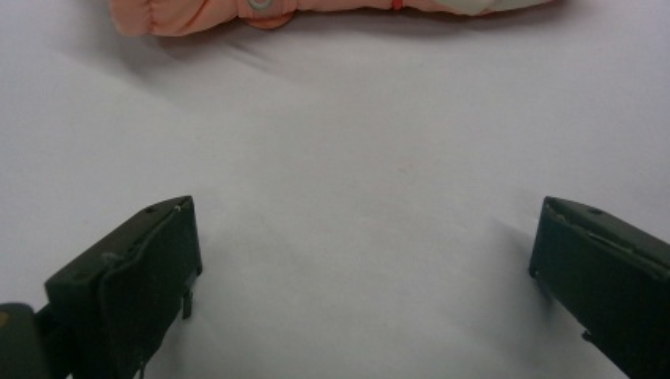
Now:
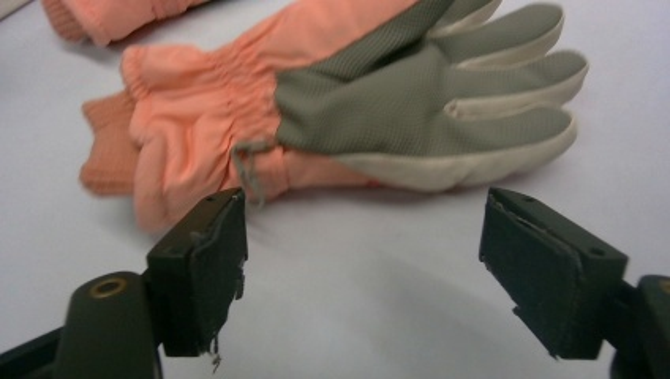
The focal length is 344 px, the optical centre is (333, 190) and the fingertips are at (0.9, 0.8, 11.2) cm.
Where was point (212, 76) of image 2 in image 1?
out of view
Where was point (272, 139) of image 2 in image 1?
out of view
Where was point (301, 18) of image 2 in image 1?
out of view
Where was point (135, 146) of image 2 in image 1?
out of view
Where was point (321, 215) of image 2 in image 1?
[334, 47]
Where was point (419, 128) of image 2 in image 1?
out of view
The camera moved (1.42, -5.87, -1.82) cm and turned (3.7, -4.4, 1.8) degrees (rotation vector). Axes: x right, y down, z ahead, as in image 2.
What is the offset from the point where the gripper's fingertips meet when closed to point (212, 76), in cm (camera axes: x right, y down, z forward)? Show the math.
Same point in image 1: out of view, so can't triangulate
Estimated depth ≈ 15.5 cm
Right of the camera = (x - centre x) · depth / focal length = (212 - 333) · 15.5 / 344 = -5.5 cm
Down from the camera = (y - centre y) · depth / focal length = (76 - 190) · 15.5 / 344 = -5.1 cm
Offset = (right, down, depth) - fingertips = (-5.5, -5.1, 15.5) - (0.9, 0.8, 11.2) = (-6.4, -5.9, 4.3) cm
Between the fingers? no
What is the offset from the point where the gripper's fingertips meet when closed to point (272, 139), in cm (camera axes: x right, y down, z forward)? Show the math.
Same point in image 1: out of view, so can't triangulate
Estimated depth ≈ 14.4 cm
Right of the camera = (x - centre x) · depth / focal length = (272 - 333) · 14.4 / 344 = -2.6 cm
Down from the camera = (y - centre y) · depth / focal length = (139 - 190) · 14.4 / 344 = -2.1 cm
Offset = (right, down, depth) - fingertips = (-2.6, -2.1, 14.4) - (0.9, 0.8, 11.2) = (-3.5, -2.9, 3.2) cm
Between the fingers? no
